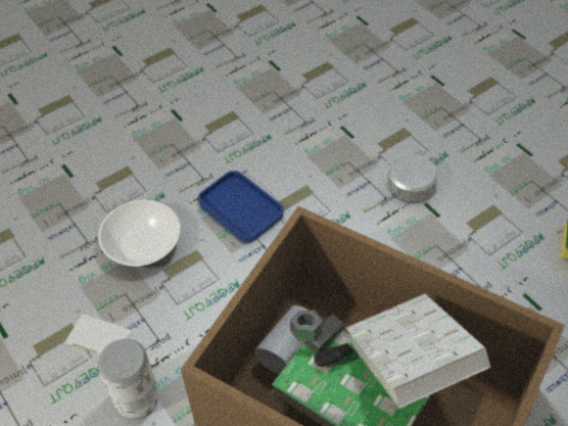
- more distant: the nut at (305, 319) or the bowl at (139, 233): The bowl.
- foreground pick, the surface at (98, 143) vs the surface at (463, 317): The surface at (463, 317).
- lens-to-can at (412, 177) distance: 1.36 m.
